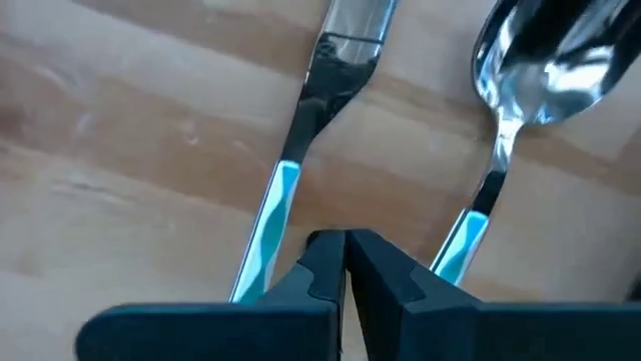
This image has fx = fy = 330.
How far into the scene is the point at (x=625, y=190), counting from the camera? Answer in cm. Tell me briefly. Seen from the camera, the point at (x=625, y=190) lies at a depth of 10.7 cm.
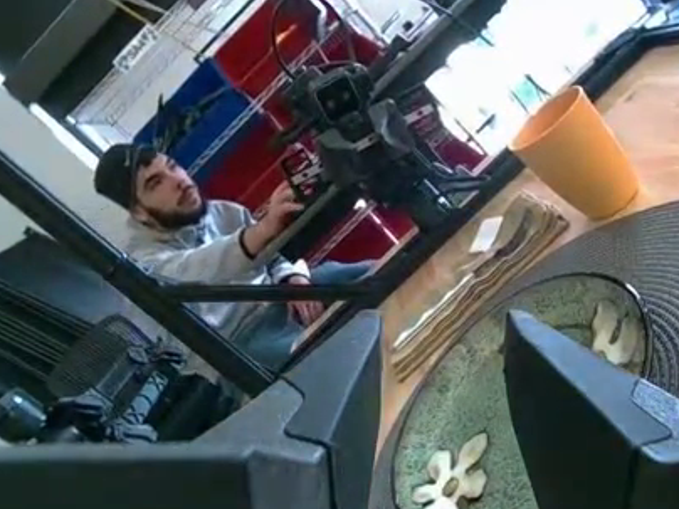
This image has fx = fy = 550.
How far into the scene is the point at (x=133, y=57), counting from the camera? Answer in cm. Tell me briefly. Seen from the camera, the point at (x=133, y=57) lies at a depth of 281.3 cm.
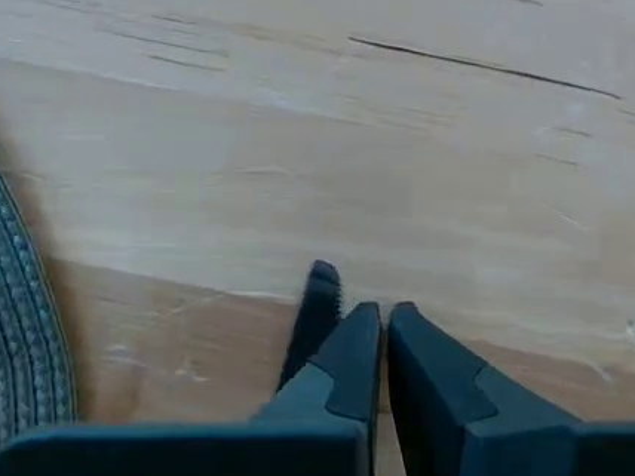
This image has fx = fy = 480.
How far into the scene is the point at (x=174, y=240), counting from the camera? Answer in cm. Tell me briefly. Seen from the camera, the point at (x=174, y=240) lies at a depth of 11.4 cm.
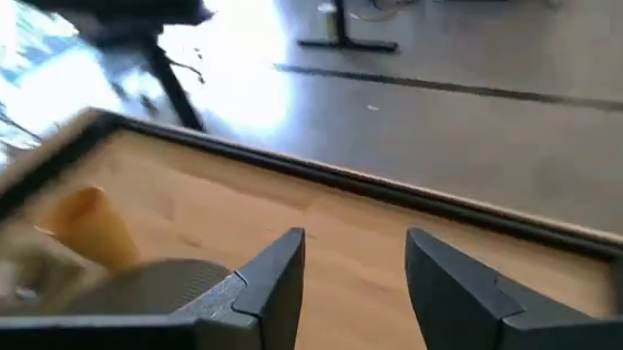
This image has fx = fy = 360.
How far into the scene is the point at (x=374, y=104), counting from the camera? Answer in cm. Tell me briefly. Seen from the camera, the point at (x=374, y=104) lies at a depth of 198.7 cm.
